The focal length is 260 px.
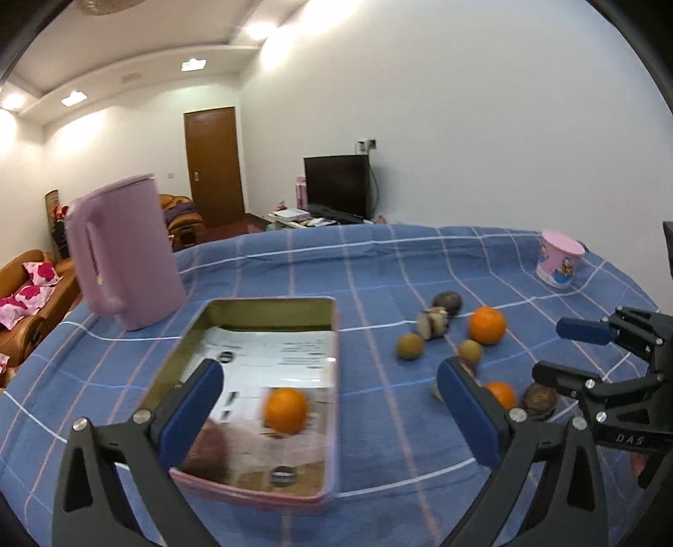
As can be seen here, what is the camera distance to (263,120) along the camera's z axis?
2.82 metres

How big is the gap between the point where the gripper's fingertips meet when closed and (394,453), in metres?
0.10

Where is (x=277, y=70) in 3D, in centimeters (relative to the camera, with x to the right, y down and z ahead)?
(-61.0, -254.1, 216.7)

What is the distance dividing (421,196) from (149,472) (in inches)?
62.30

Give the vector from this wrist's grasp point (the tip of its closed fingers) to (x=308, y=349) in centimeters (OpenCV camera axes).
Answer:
(-2.2, 3.0, 13.2)

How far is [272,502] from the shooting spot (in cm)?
9.7

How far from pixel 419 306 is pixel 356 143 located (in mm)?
1715

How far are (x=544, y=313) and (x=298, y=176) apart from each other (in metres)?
2.39

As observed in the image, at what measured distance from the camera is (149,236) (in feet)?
0.96

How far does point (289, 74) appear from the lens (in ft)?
6.60

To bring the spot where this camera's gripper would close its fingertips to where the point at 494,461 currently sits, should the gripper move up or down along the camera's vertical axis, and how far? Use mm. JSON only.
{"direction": "down", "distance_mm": 18}

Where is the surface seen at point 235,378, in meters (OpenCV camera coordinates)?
(-0.092, 0.089, 0.228)

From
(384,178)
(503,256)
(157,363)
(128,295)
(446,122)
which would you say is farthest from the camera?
(384,178)

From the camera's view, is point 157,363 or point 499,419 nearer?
point 499,419

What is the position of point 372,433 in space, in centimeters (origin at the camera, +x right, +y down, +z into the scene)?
(3.4, 11.3, 17.5)

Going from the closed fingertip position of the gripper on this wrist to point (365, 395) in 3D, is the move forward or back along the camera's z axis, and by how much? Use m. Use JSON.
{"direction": "forward", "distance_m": 0.079}

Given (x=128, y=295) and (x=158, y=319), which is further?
(x=158, y=319)

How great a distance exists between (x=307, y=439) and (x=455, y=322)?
8.78 inches

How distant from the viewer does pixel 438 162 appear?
1.20 meters

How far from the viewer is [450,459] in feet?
0.47

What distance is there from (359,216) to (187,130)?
3.47 m

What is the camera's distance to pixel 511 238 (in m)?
0.43

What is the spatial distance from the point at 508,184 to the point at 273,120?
275.4 centimetres

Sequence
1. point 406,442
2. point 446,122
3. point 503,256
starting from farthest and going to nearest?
point 446,122
point 503,256
point 406,442

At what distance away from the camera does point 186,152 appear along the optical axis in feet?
10.62

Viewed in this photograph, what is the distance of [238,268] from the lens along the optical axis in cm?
41.4

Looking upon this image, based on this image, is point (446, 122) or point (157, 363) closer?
point (157, 363)
